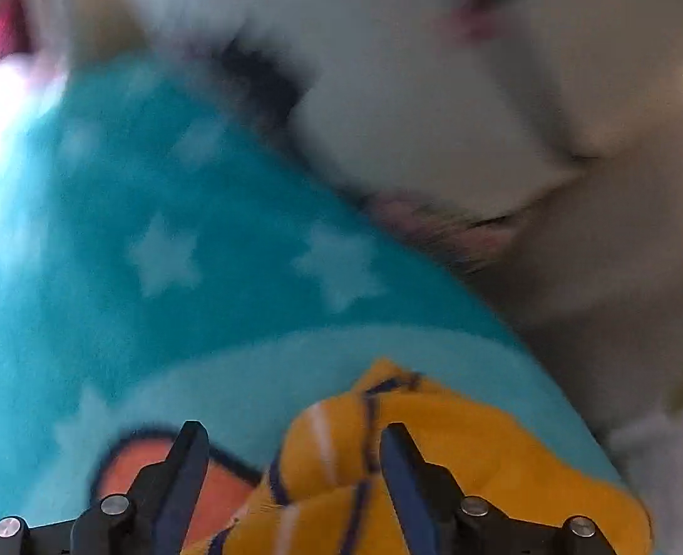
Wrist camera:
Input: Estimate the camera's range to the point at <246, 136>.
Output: approx. 26.0 cm
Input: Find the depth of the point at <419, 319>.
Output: approx. 21.4 cm
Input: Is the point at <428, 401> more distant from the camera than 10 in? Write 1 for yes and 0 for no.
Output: 0
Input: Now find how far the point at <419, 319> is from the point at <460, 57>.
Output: approx. 14.7 cm
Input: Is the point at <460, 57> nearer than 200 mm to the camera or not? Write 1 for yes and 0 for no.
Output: 1
